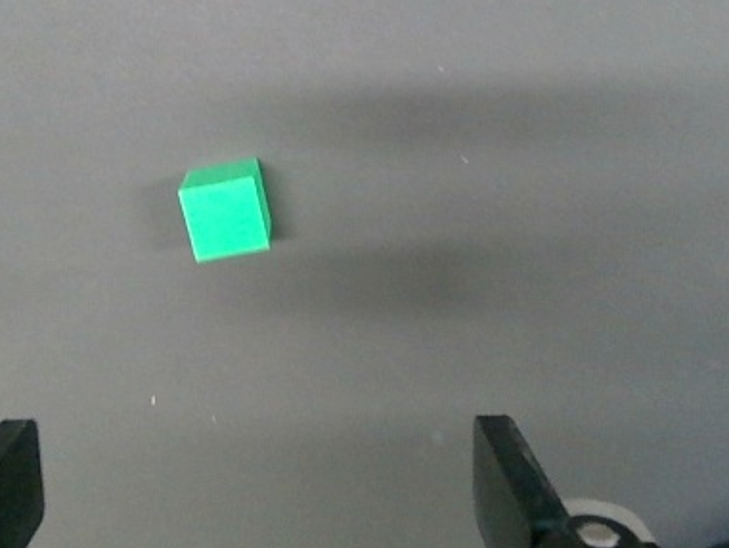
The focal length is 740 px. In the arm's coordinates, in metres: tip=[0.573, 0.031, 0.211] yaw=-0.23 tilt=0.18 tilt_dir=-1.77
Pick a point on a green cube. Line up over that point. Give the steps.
Green cube: at (226, 211)
Going straight down, the gripper lands at: (282, 196)
Offset right in the picture ~ -0.025 m
Offset up in the picture ~ 0.002 m
Picture right, in the arm's axes = (cos(yaw), sin(yaw)) = (cos(-0.23), sin(-0.23)) = (0.974, -0.228)
Picture up, in the arm's axes = (-sin(yaw), cos(yaw)) = (0.228, 0.974)
Move = offset right * picture right + offset up * picture up = -0.025 * (0.974, -0.228) + 0.002 * (0.228, 0.974) = (-0.024, 0.008) m
Target = tip + move = (0.573, 0.031) + (-0.024, 0.008) = (0.549, 0.039) m
Distance to move = sqrt((-0.024)**2 + 0.008**2) = 0.025 m
Lined up to begin with (within 0.02 m)? 0.025 >= 0.02, so no
